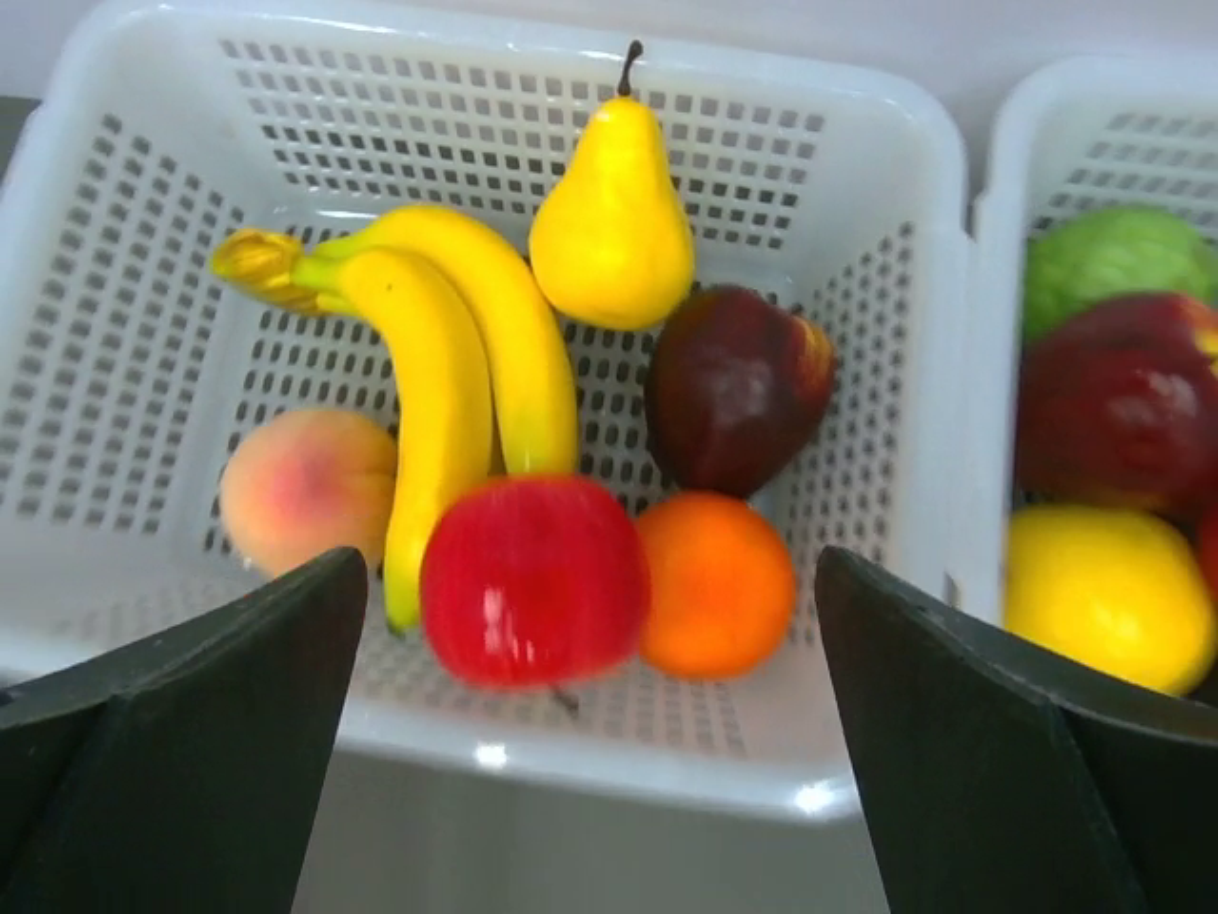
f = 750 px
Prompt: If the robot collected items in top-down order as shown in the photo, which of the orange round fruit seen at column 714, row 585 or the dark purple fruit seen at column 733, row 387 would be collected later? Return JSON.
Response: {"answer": "the orange round fruit"}

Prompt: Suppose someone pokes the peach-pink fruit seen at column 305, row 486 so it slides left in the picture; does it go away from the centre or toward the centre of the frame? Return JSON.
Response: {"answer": "away from the centre"}

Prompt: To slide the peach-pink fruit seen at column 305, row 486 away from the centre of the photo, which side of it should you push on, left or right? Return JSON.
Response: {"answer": "right"}

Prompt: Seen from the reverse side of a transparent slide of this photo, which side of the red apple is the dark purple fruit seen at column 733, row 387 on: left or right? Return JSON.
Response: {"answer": "left"}

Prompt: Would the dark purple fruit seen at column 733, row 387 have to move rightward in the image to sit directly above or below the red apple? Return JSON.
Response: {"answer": "no"}

